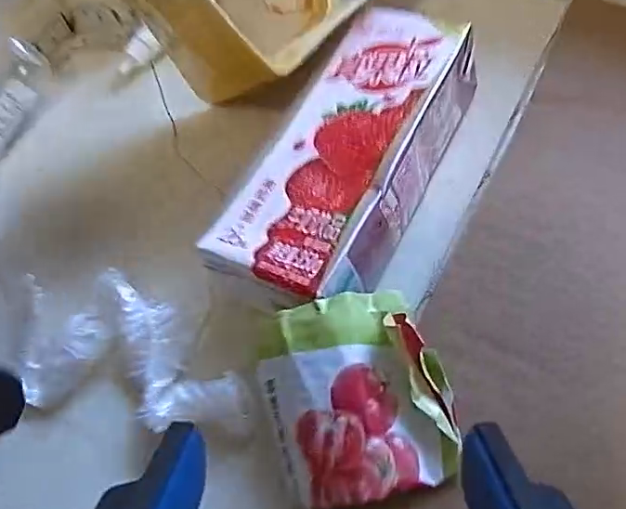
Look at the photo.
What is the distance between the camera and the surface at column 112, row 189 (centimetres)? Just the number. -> 26.6
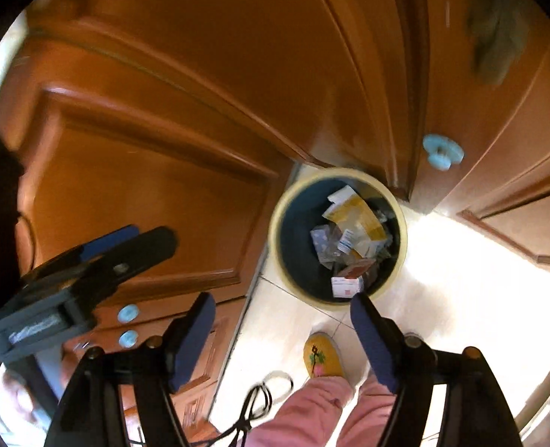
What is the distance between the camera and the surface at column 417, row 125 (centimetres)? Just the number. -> 16.9
